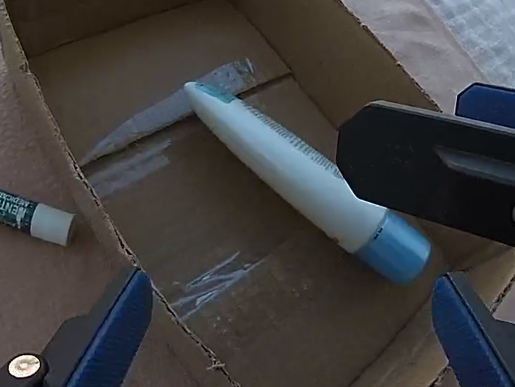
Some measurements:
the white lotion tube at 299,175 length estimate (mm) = 155
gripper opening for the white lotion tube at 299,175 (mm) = 27
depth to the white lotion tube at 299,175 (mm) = 209
